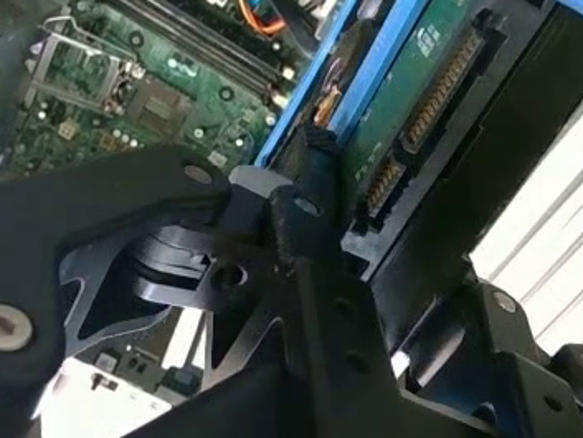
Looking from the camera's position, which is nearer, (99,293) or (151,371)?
(99,293)

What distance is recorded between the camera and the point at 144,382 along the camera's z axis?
44.4 centimetres

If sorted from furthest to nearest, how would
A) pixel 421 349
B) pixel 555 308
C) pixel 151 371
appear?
pixel 555 308 → pixel 151 371 → pixel 421 349

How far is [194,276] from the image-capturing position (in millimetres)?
112

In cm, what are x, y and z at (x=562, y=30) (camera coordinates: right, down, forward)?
(4.5, -3.2, 10.7)

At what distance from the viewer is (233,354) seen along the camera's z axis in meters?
0.103

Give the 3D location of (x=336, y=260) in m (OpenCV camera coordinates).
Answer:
(0.007, 0.007, 0.107)

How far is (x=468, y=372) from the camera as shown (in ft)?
0.369

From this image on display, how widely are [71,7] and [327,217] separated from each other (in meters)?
0.422

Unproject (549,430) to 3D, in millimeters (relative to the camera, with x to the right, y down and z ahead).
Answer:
(34, 28, 84)

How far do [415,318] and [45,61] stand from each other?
41.7 centimetres

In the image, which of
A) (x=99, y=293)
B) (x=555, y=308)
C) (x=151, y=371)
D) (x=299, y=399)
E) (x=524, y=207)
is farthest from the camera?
(x=555, y=308)

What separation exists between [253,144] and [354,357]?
0.435 meters

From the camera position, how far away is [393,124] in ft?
0.421

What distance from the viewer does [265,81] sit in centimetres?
48.1

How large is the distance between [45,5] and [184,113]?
4.78 inches

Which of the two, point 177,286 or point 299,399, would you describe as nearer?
point 299,399

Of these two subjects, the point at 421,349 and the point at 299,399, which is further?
the point at 421,349

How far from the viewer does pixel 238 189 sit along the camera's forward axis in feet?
0.391

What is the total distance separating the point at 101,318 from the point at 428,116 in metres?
0.066

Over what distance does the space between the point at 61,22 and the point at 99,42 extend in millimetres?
28

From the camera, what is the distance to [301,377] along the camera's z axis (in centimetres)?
7.8

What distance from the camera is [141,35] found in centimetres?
48.2
